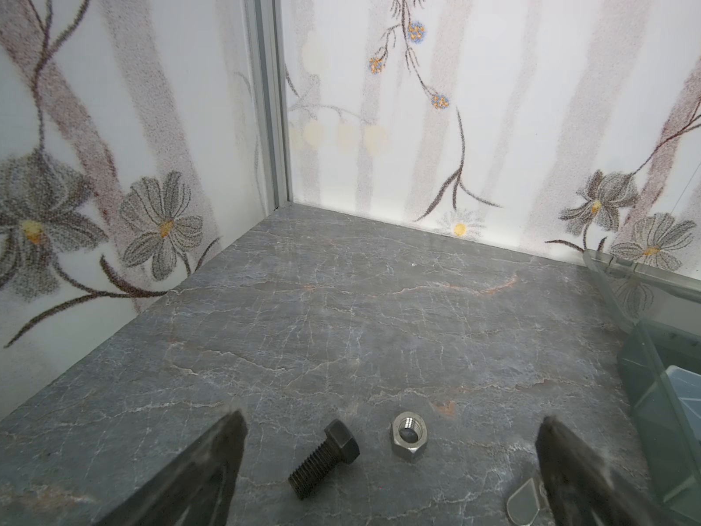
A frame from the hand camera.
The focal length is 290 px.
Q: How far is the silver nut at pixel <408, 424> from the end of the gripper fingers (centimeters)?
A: The fingertips are 12.6 cm from the silver nut at pixel <408, 424>.
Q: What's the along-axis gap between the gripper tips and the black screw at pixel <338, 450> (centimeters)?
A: About 5.0 cm, forward only.
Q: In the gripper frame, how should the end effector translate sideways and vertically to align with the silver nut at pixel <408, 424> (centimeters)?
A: The sideways and vertical offset from the gripper's axis to the silver nut at pixel <408, 424> is 1.4 cm to the right and 10.1 cm down.
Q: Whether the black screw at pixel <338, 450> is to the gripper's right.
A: no
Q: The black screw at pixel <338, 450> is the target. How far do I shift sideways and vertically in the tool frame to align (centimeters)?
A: To line the gripper up with the black screw at pixel <338, 450> in its own frame, it should move 3.0 cm to the left and 8.9 cm down.
